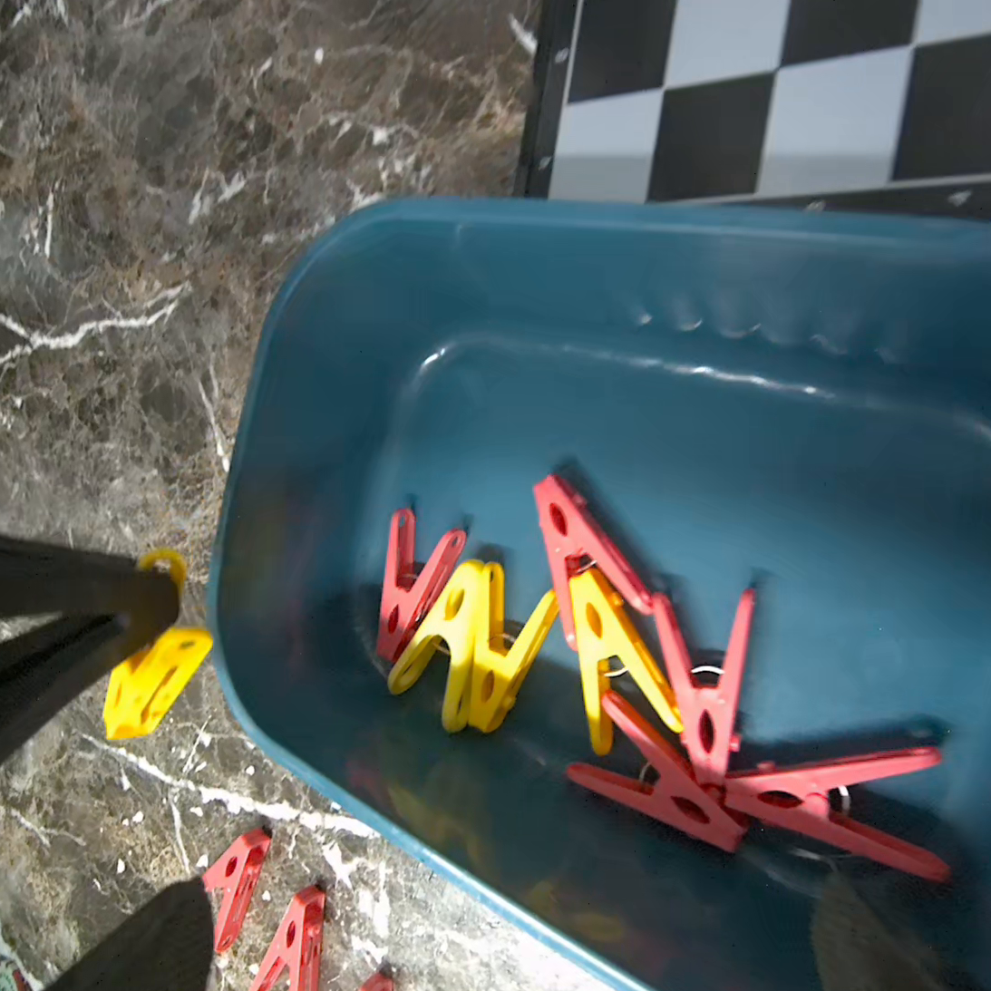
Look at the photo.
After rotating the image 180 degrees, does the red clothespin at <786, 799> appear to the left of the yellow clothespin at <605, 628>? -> yes
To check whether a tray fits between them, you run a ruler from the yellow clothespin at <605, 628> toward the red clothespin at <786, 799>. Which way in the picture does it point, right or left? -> right
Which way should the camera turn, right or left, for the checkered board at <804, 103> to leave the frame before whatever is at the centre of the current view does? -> left
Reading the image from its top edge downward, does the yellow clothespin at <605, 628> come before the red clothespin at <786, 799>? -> yes
